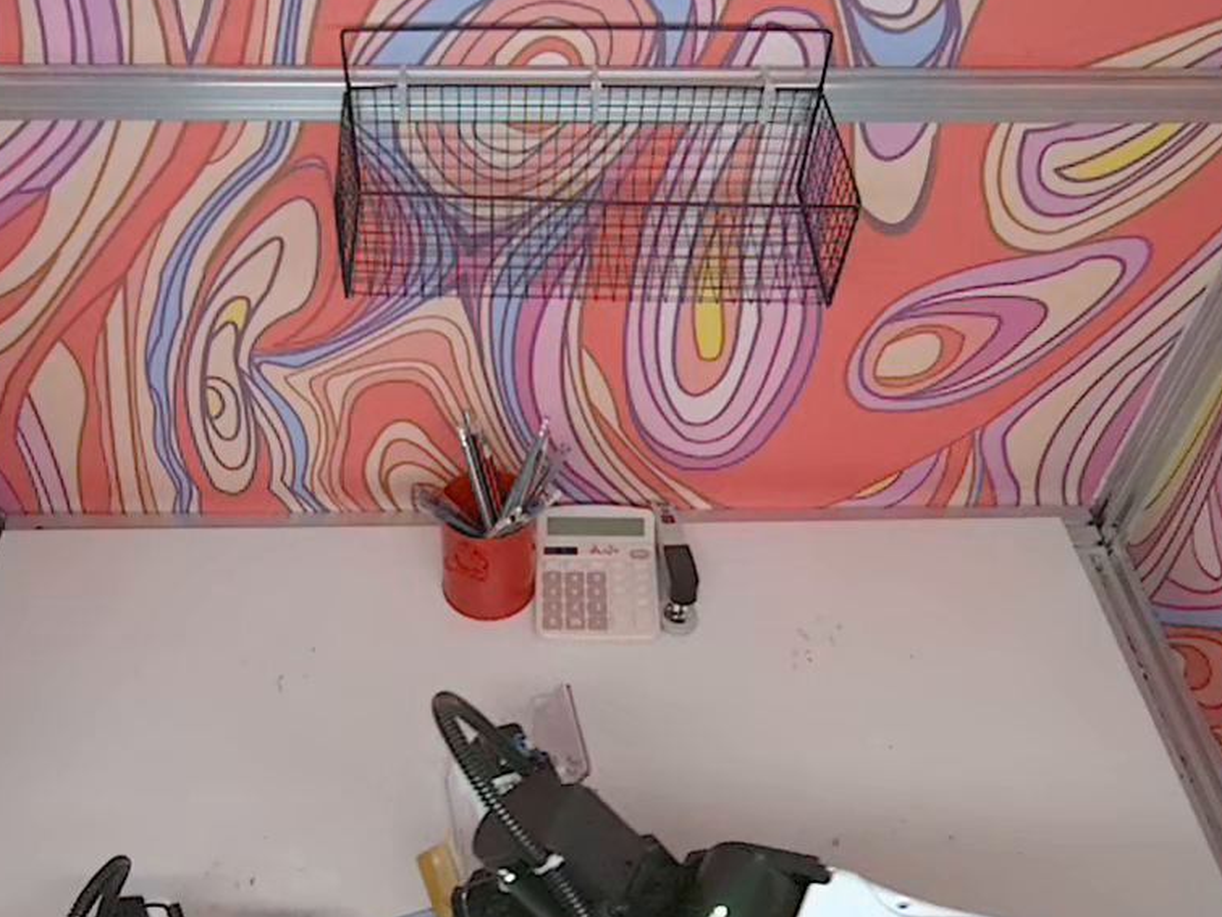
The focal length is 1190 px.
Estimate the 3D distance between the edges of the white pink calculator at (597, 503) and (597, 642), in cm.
16.6
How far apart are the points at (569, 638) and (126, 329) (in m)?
0.508
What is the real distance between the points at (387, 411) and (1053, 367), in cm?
65.6
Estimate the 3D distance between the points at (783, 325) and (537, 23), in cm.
36.6
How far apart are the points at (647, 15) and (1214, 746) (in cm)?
83.5
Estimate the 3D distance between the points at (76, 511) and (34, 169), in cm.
39.3
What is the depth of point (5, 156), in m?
0.979
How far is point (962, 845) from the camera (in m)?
1.000
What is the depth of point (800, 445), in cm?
122.7
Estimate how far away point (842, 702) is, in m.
1.132
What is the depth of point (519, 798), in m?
0.608
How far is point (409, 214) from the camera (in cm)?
103.9
